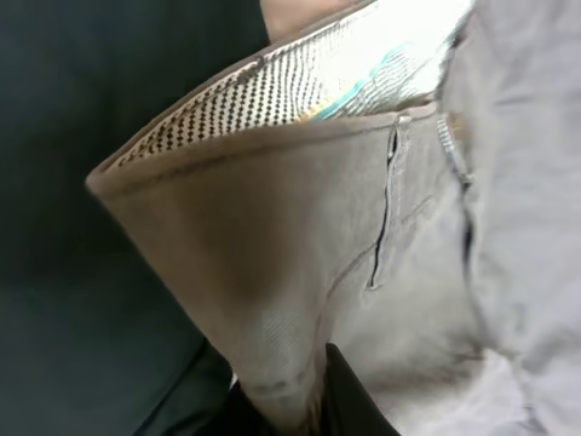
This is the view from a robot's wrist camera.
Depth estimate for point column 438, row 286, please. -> 30.3 cm
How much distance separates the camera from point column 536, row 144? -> 27.8 cm
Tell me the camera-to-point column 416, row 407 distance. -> 30.6 cm
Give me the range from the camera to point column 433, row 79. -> 26.3 cm
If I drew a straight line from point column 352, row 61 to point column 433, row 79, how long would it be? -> 6.4 cm
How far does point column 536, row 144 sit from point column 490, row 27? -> 8.9 cm
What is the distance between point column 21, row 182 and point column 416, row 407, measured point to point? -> 31.8 cm
